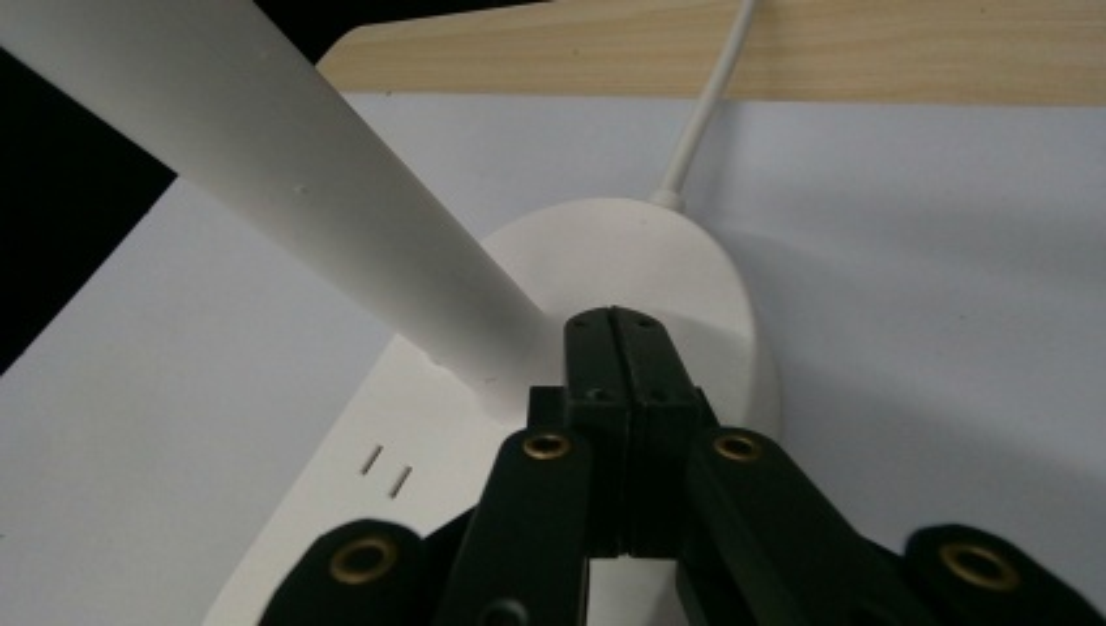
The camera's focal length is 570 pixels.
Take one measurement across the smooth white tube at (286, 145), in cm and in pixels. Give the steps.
True size ≈ 2.1 cm
Opposite edges: (237, 213), (329, 87)
Size in pixels = √((329 − 237)² + (213 − 87)²) = 156 px
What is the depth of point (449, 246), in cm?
9.4
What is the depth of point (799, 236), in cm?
15.0
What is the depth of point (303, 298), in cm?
25.3
